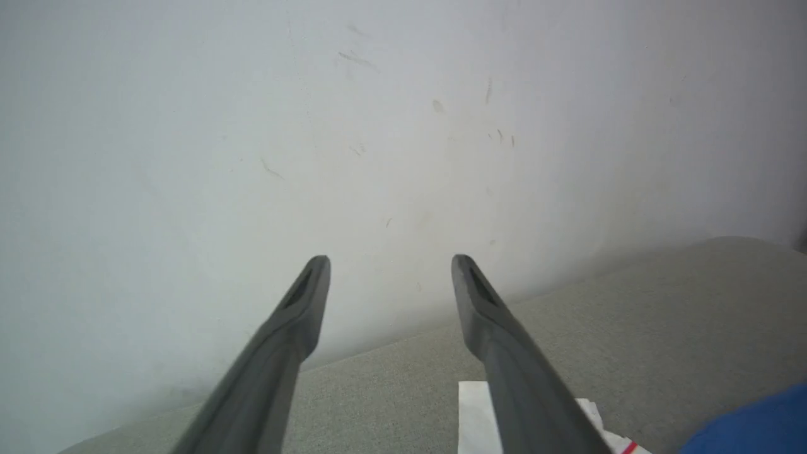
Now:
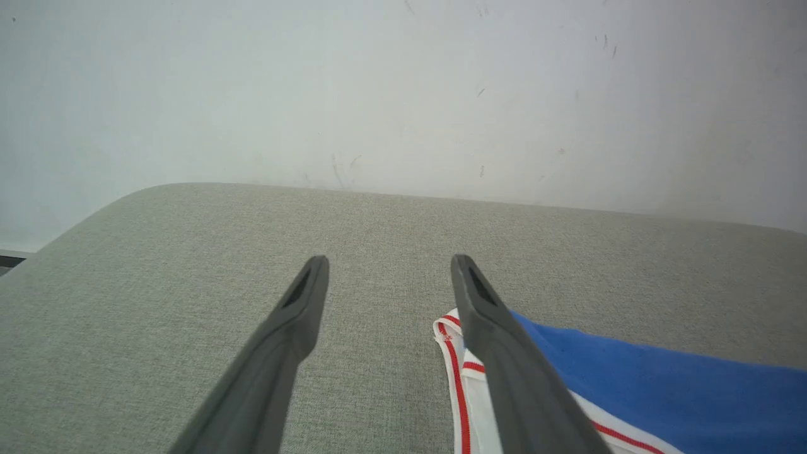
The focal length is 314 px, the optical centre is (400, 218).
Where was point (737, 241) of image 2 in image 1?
[708, 316]
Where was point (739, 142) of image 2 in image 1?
[666, 178]
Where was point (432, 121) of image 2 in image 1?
[352, 255]
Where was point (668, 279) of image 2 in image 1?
[669, 438]
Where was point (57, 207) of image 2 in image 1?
out of view
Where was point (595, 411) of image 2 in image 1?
out of view
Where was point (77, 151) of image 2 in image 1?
out of view
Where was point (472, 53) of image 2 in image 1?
[374, 181]
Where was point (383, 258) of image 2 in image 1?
out of view
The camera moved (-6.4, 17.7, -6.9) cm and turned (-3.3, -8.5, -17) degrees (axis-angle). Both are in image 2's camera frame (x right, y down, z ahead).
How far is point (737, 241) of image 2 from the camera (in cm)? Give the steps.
Match in image 1: (708, 316)
Lens distortion: too large to triangulate
Depth ≈ 37.7 cm
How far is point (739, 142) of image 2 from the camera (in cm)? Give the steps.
Match in image 1: (666, 178)
Lens distortion: too large to triangulate
Depth ≈ 49.3 cm
